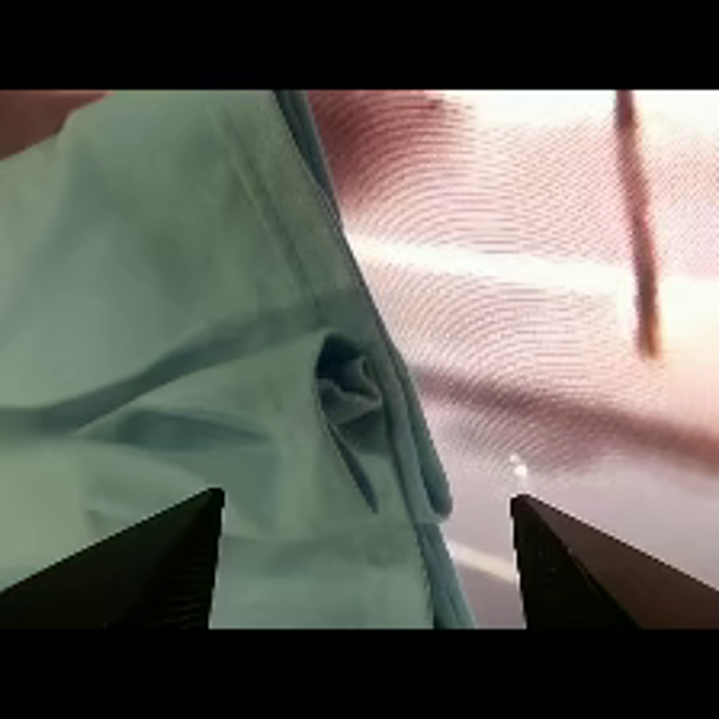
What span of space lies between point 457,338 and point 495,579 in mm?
88

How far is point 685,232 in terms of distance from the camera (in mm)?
186

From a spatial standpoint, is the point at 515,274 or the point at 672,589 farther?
the point at 515,274

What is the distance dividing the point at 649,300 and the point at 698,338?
1.6 cm

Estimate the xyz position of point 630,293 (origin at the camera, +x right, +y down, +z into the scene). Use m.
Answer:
(0.085, -0.028, 0.197)

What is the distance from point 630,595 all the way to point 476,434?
12.5cm

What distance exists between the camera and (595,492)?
0.225 metres

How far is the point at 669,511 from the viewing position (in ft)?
0.711

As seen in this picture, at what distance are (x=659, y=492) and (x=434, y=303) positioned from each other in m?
0.086

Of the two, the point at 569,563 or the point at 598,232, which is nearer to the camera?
the point at 569,563

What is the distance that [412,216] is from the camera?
21.4cm

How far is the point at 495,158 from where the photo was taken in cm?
19.7

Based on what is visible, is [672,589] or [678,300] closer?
[672,589]

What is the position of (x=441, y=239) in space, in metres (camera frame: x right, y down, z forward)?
(0.037, -0.047, 0.213)

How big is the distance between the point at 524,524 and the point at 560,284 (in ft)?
0.263

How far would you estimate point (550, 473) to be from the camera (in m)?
0.229

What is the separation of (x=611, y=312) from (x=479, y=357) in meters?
0.040

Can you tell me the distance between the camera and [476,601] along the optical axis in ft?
0.855

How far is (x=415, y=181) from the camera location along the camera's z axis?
8.24 inches

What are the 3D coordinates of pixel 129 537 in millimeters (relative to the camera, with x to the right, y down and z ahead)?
(-33, 25, 132)

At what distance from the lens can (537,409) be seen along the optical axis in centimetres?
22.2
